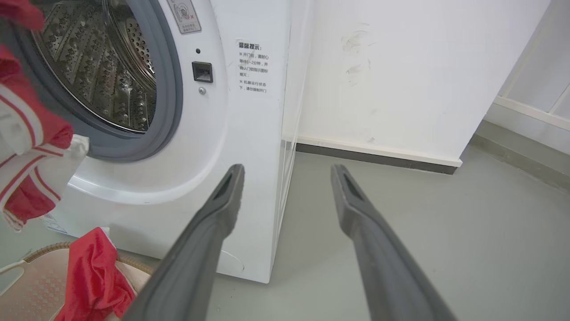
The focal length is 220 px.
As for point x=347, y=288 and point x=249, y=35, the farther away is point x=347, y=288.
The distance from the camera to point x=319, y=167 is 35.7 inches.
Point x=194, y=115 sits 11.5 inches from the camera.
